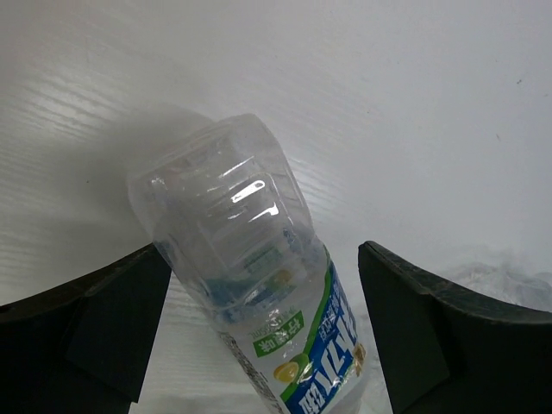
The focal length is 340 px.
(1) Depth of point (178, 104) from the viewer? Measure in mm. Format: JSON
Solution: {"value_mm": 167}
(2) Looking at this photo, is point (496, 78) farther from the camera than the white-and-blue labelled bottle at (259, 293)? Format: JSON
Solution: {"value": true}
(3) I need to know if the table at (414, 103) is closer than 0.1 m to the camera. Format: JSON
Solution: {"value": false}
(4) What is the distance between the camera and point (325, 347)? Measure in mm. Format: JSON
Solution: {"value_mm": 151}
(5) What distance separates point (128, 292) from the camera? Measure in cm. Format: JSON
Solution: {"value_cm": 10.9}
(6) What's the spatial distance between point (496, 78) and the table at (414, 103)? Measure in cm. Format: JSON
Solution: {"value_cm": 9.6}
